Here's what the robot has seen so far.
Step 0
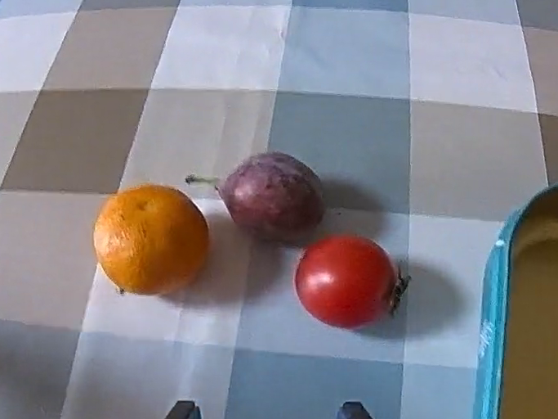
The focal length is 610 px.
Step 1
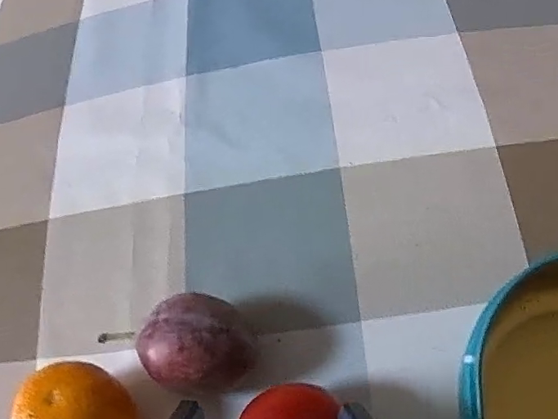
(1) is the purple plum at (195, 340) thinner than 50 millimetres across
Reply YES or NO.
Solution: YES
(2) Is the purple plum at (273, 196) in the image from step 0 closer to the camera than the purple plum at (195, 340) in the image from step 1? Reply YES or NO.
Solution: NO
